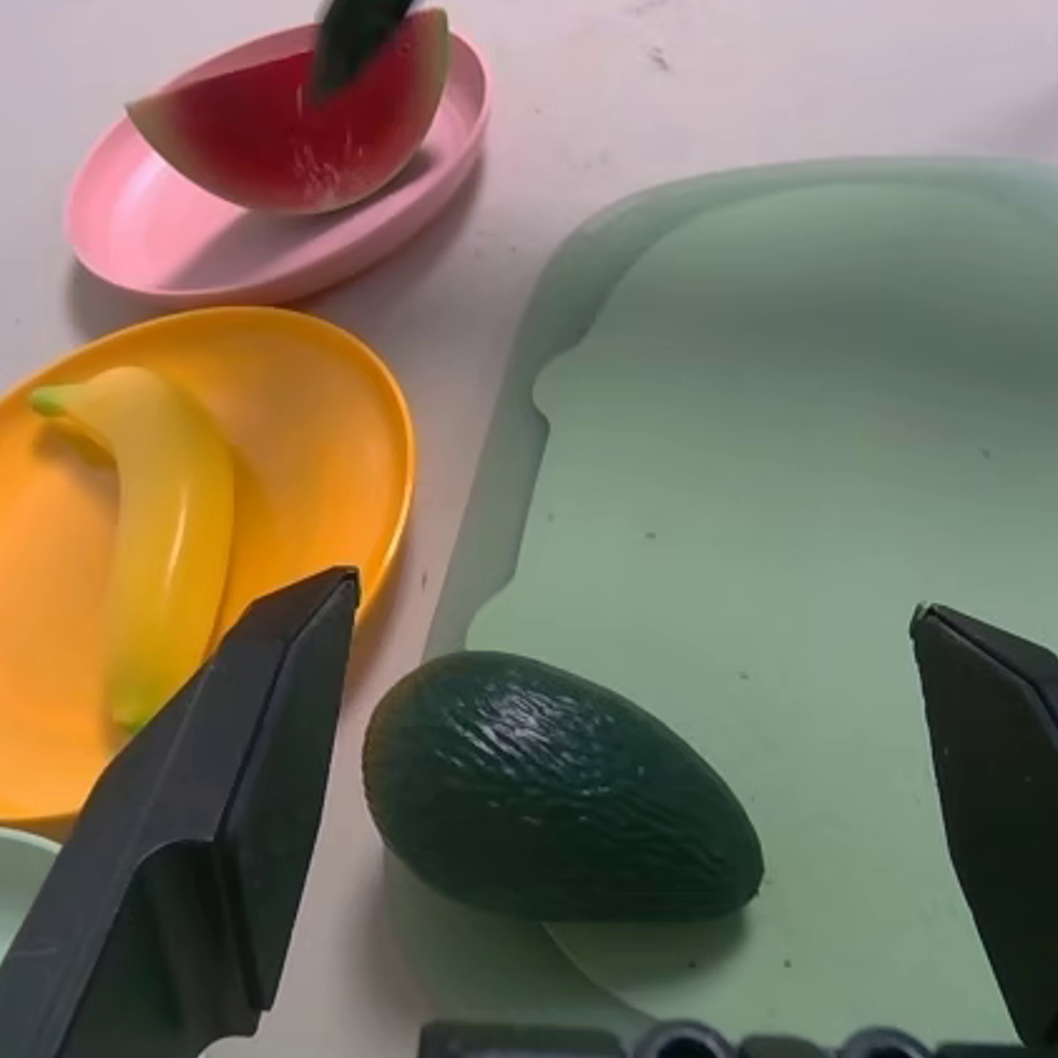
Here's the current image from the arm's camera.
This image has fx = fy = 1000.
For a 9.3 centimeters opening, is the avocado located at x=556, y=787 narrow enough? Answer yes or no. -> Yes.
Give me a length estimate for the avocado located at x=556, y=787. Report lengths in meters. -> 0.090 meters, roughly.
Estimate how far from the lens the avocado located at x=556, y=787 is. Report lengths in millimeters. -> About 200 millimeters from the camera.
